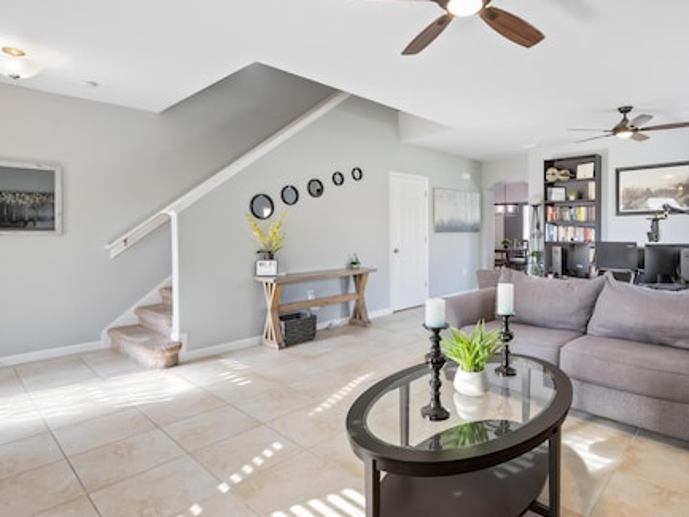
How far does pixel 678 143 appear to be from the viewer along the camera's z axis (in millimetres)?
4723

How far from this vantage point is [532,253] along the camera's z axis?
5.81 metres

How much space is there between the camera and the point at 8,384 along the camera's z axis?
3.80 meters

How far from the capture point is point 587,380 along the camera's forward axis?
7.95 ft

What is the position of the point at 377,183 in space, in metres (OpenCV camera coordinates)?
(0.52, -1.08, 5.79)

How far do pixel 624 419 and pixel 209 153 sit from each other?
4.90 meters

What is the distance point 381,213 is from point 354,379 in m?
2.93

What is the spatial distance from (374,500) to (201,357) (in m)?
3.23

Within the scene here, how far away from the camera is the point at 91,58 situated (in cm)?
339

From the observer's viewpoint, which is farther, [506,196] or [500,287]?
[506,196]

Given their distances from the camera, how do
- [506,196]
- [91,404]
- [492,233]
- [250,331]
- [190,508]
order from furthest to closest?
[506,196] > [492,233] > [250,331] > [91,404] > [190,508]

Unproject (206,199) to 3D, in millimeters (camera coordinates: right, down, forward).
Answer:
(-1312, -595, 4256)

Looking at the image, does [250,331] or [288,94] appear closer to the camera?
[250,331]

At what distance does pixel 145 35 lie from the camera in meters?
2.95

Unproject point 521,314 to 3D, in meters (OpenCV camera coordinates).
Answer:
(1.41, 0.44, 3.11)

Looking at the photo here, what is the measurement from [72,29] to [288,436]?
2.98 metres

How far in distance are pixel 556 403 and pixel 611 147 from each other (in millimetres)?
5234

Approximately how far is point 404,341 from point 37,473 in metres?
3.05

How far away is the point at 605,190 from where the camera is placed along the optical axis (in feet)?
17.9

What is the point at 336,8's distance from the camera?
2389mm

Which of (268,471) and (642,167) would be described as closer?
(268,471)

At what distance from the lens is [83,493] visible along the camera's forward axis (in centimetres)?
221

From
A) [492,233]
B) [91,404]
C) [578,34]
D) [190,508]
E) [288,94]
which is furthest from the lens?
[492,233]
